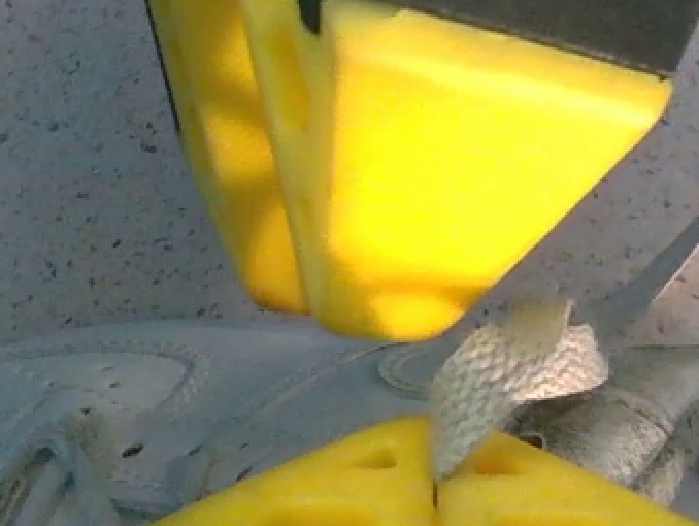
How far back from the lens is the surface at (660, 428)? Use centimeters. Digits only. Answer: 10.8
The surface at (81, 141) — depth? Use centimeters. Digits only. Answer: 27.3
Estimate how far from the lens the surface at (526, 31) is. Use centimeters. Digits only. Answer: 6.7
Taking the surface at (458, 161) as the closer one, how much farther is the surface at (574, 281)? Use centimeters. Digits only. Answer: 15.2
how far between the surface at (81, 141) and the surface at (506, 25)
Use centimeters. Digits only. Answer: 23.1
distance camera the surface at (506, 25)
Use centimeters. Digits only. Answer: 6.6
Depth of the surface at (495, 85) from the viewer? Use centimeters. Digits only. Answer: 6.6
